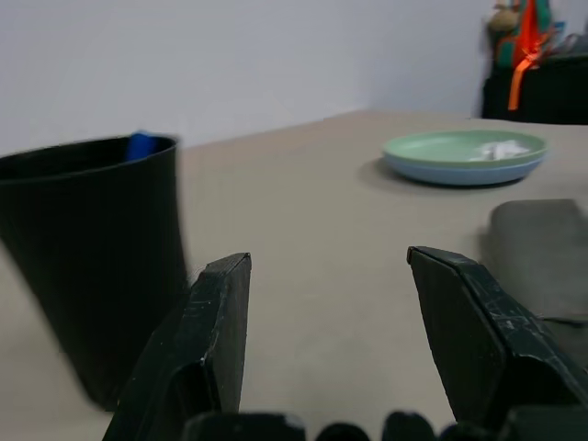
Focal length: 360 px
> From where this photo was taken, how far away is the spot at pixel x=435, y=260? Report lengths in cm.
Approx. 8.8 centimeters.
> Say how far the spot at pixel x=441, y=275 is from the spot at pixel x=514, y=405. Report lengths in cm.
Approx. 3.0 centimeters.
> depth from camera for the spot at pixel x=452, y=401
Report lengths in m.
Approx. 0.076 meters.
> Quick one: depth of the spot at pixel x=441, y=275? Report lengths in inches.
Approx. 3.3 inches.
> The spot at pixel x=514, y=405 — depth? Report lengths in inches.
Approx. 2.4 inches.
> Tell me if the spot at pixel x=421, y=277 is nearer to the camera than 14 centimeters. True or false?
True.
